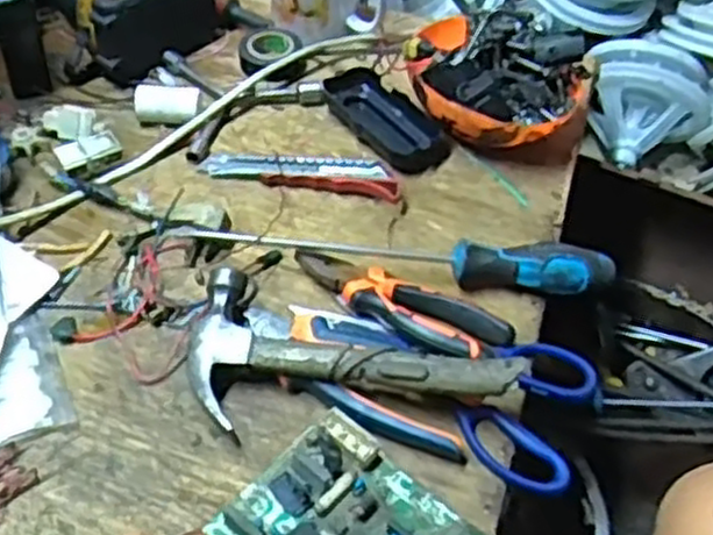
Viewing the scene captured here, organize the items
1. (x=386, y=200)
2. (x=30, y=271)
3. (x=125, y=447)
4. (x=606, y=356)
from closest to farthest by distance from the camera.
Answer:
(x=125, y=447), (x=30, y=271), (x=386, y=200), (x=606, y=356)

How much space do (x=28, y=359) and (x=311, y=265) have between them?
0.196m

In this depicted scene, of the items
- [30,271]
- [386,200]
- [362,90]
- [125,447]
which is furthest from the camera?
[362,90]

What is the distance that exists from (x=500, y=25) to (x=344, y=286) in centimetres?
26.0

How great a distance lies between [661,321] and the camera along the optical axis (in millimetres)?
936

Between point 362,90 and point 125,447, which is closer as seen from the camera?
point 125,447

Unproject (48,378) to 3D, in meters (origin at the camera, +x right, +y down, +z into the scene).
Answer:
(-0.193, 0.069, 0.560)

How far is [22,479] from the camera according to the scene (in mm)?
520

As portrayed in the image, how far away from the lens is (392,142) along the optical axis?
2.472 ft

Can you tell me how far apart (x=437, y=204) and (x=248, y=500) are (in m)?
0.282

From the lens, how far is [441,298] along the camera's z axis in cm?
60.8

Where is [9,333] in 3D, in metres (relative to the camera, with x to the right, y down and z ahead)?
(-0.225, 0.042, 0.578)

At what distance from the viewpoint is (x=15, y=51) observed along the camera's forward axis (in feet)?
2.360

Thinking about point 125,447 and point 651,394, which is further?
point 651,394

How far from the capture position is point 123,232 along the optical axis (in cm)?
65.0

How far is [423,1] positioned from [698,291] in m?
0.428

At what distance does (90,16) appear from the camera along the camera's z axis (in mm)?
728

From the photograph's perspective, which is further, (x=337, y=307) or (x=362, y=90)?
(x=362, y=90)

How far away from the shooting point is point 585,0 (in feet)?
3.049

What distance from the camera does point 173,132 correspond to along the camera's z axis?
0.707 meters

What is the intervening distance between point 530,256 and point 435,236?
83 millimetres

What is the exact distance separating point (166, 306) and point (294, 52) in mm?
279

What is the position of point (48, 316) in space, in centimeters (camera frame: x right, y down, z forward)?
(-20.7, 3.3, 59.6)
